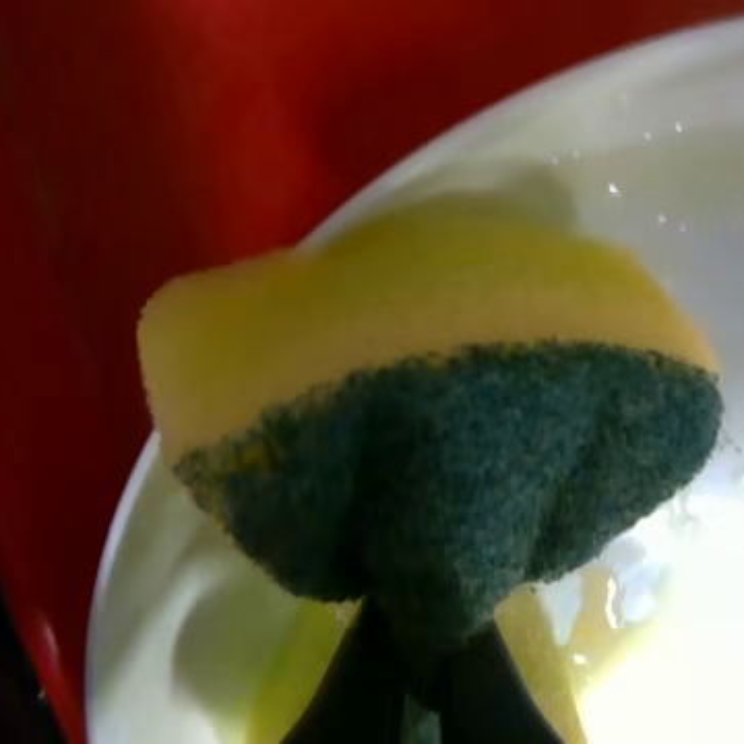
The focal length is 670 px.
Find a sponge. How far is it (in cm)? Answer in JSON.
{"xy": [435, 399], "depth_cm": 7.0}
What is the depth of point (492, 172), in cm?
8.6
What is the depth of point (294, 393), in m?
0.072
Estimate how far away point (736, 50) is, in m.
0.083
